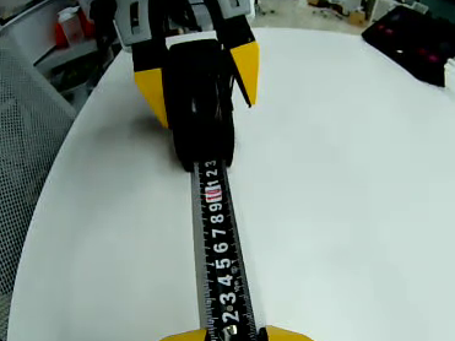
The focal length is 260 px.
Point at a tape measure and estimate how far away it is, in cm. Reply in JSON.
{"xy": [231, 326], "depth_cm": 11.7}
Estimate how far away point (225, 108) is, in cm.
17.1
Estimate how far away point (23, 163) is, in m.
0.204
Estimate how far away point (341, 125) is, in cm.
23.4
